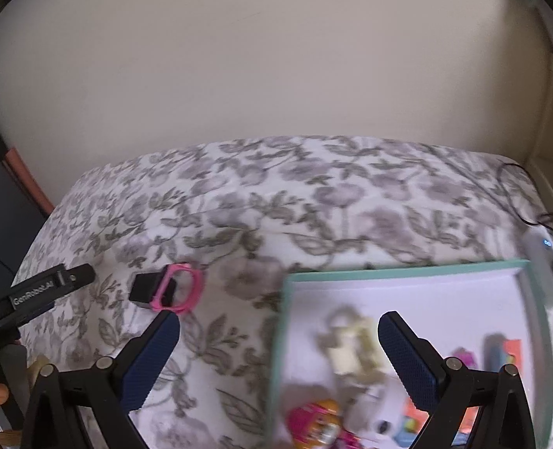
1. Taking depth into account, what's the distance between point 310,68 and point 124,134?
around 52.2 cm
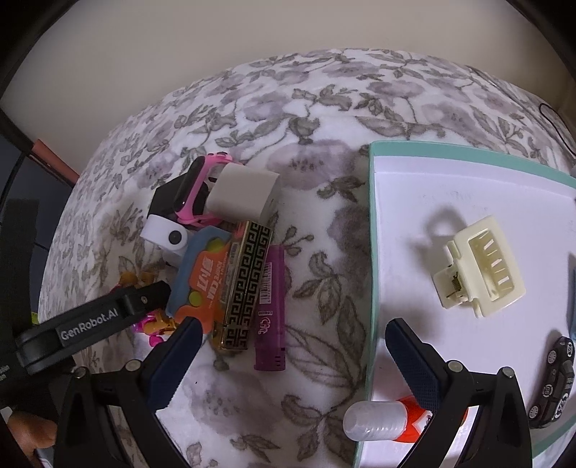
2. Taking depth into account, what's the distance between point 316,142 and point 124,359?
around 27.9 cm
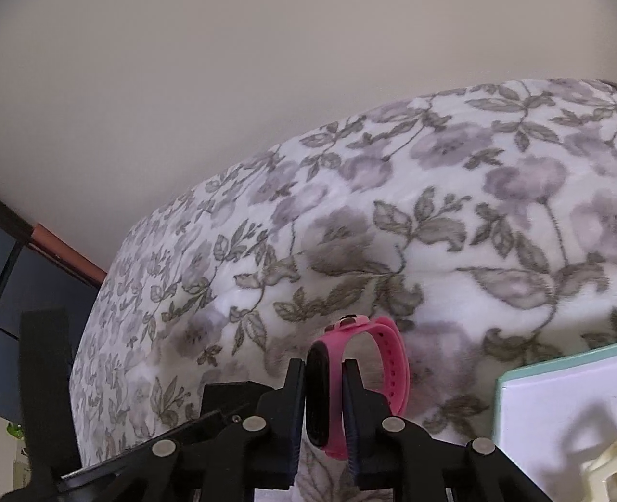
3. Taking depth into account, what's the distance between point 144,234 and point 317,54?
around 52.1 cm
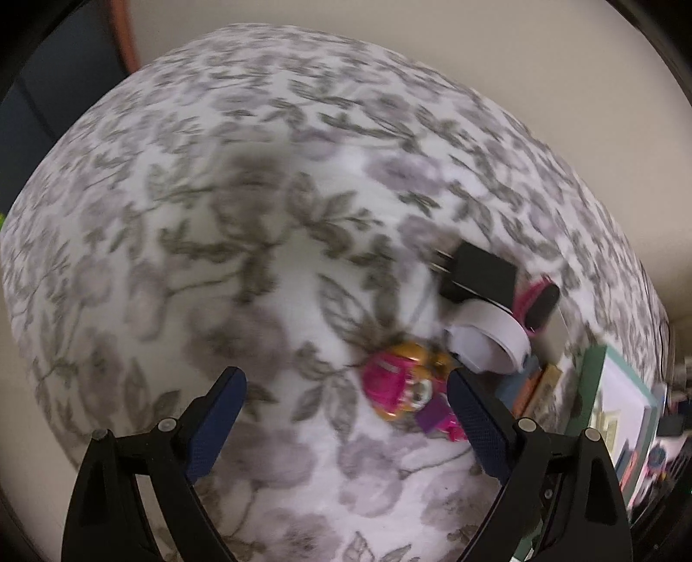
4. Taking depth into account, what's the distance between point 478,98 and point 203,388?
around 47.9 cm
